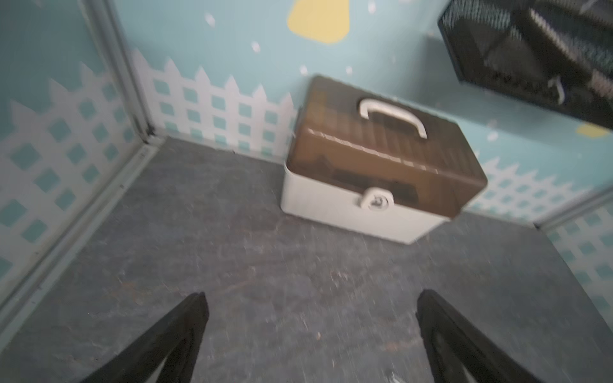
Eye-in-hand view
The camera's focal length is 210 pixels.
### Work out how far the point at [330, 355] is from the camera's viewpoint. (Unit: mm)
about 328 millimeters

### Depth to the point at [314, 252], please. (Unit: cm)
about 42.2 centimeters

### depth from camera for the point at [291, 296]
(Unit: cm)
about 36.4 centimeters

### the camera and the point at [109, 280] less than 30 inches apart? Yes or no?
yes

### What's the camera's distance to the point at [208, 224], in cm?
about 40.4 centimeters

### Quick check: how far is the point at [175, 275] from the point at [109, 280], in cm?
about 8.7 centimeters

